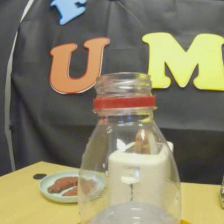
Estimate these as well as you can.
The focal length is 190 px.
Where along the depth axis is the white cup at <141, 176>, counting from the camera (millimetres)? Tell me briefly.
Looks like 82 millimetres.

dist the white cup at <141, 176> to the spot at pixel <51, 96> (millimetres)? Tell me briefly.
Roughly 914 millimetres.

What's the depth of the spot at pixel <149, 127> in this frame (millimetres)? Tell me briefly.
Its depth is about 95 millimetres.

